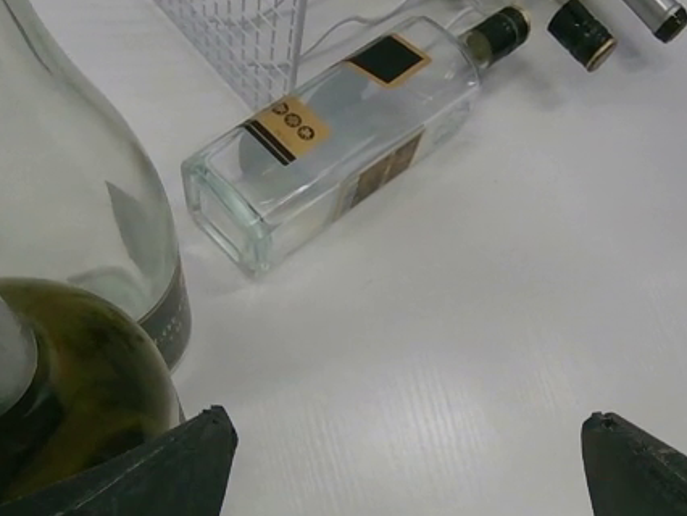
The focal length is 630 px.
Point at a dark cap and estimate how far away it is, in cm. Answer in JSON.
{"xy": [573, 24], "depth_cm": 45.5}
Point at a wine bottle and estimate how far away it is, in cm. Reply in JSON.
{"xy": [294, 168], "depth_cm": 34.9}
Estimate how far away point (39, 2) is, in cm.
40.9
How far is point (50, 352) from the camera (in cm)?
14.2
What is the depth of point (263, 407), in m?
0.363
